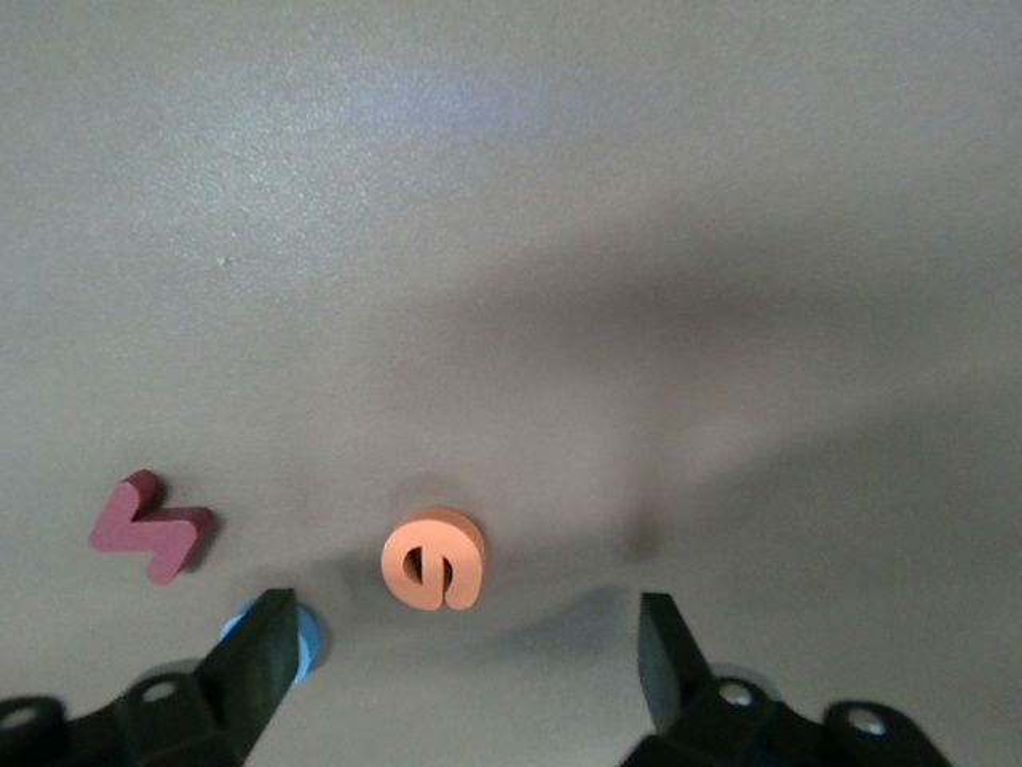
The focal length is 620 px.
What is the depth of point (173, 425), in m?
0.159
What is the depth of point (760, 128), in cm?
13.3
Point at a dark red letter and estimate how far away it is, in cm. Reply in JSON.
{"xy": [149, 528], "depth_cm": 15.7}
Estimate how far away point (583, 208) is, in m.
0.139
